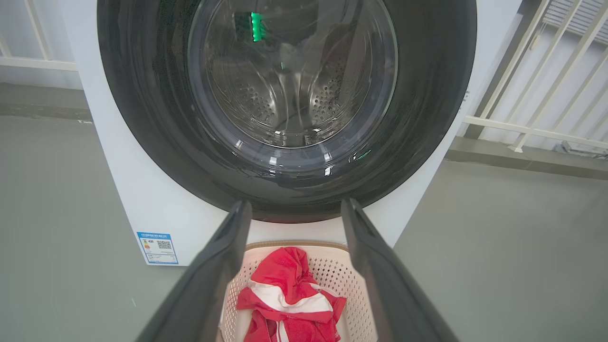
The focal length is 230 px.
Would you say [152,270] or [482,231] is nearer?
[152,270]

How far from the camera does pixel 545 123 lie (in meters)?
1.223

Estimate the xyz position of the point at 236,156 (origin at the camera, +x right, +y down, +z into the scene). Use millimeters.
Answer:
(-118, -41, 400)

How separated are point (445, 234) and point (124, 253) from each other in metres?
1.010

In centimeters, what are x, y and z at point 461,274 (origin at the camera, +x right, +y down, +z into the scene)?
(50.2, 30.1, 71.5)

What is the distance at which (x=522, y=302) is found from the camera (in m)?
0.676

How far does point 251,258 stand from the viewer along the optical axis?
465 mm

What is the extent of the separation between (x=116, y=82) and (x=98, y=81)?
46 mm

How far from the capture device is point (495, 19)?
281mm

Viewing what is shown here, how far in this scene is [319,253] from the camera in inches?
20.49

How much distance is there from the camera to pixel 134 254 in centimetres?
53.0

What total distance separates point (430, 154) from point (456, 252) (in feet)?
1.944

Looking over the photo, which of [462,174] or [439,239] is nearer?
[439,239]

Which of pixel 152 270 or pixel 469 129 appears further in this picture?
pixel 469 129

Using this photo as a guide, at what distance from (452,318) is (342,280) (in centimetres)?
32.4

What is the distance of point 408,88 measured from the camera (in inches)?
13.59

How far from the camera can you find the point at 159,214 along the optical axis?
1.420 feet

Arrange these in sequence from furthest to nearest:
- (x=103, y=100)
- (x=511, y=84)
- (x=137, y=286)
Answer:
(x=511, y=84), (x=137, y=286), (x=103, y=100)

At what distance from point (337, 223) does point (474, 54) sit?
362mm

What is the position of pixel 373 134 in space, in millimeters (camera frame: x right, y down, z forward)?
(118, -80, 396)

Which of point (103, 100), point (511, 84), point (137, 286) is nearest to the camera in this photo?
point (103, 100)

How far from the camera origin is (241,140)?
401mm

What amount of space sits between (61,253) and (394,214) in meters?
0.737
